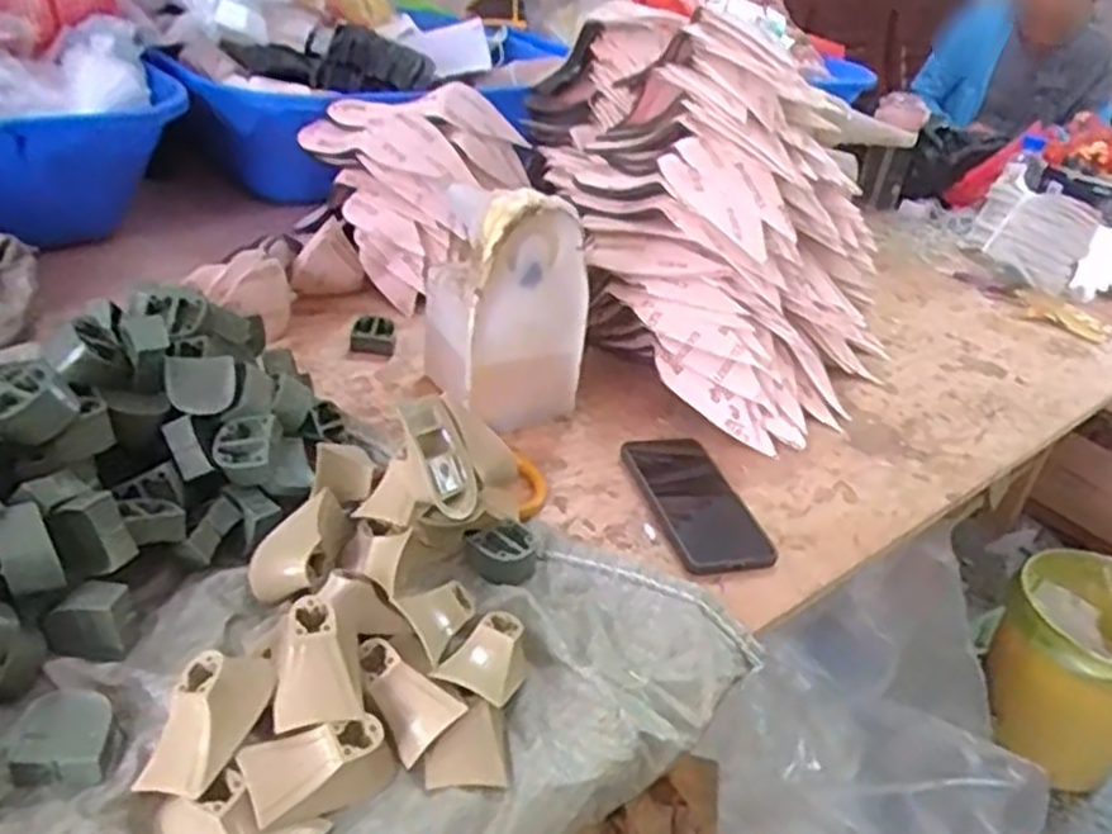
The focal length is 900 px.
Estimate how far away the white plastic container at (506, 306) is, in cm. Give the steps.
Edges: (506, 190), (506, 431)
Physical size ≈ 21.8 cm
Size in pixels = 431 - 190 = 241 px
Depth = focal length · physical size / size in pixels = 900 · 21.8 / 241 = 81.4 cm
